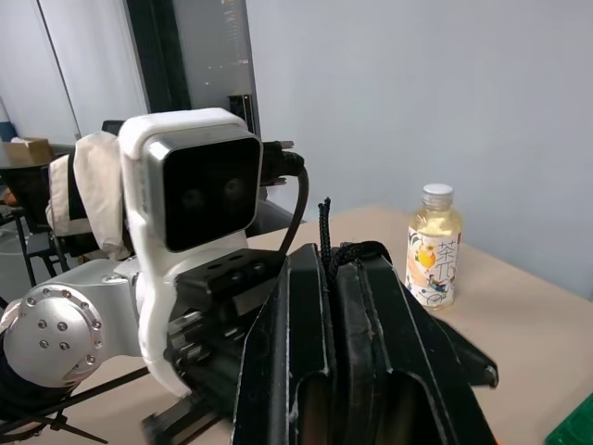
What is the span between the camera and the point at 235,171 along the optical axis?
14.3cm

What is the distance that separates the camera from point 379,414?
0.060 m

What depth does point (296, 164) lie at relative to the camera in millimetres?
175

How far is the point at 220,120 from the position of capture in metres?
0.141

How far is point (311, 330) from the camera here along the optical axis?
2.43 inches

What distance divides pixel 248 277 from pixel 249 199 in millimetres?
36

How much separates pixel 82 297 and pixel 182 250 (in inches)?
3.79

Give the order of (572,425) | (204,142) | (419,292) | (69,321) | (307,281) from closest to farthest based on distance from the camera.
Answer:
1. (307,281)
2. (204,142)
3. (69,321)
4. (572,425)
5. (419,292)

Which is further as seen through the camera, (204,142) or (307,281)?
(204,142)

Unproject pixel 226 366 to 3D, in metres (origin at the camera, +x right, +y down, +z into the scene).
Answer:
(-0.022, 0.049, 0.124)

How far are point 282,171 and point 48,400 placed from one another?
20.3 centimetres

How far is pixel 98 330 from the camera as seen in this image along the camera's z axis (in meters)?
0.200

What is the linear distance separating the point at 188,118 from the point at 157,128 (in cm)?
1.5

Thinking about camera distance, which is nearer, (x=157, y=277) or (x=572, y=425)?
(x=157, y=277)

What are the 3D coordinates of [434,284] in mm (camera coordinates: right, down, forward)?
(181, 78, 462)

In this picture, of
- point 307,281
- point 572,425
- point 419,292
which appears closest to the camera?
point 307,281

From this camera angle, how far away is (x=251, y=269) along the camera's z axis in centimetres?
14.0

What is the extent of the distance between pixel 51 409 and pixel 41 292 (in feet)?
0.261

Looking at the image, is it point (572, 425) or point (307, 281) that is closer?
point (307, 281)

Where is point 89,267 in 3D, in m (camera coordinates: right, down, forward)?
(-0.124, 0.027, 0.223)

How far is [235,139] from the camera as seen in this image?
0.447ft

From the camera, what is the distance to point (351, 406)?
60 mm

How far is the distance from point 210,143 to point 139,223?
0.042 meters
